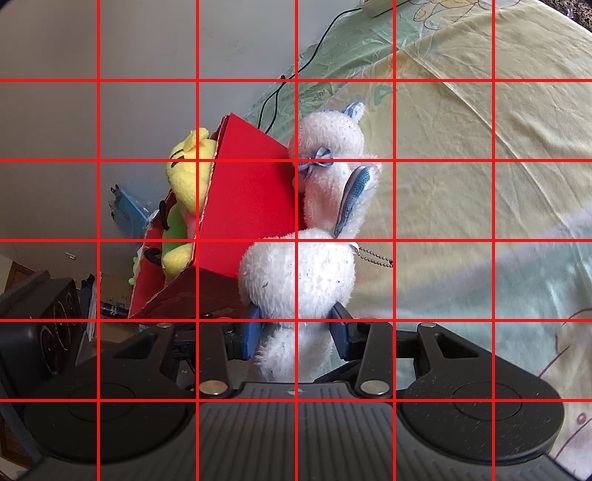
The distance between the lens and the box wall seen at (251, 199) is 25 cm.
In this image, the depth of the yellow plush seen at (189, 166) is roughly 24 cm.
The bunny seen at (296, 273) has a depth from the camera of 12 cm.
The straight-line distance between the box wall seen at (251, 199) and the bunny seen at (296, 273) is 15 cm.
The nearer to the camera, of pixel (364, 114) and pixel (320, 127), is pixel (320, 127).
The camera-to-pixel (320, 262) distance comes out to 13 cm.
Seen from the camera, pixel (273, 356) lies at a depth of 12 cm.
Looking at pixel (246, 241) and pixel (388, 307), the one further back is pixel (246, 241).
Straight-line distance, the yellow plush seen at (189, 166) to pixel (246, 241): 9 cm.
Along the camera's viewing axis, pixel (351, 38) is 40 cm out.
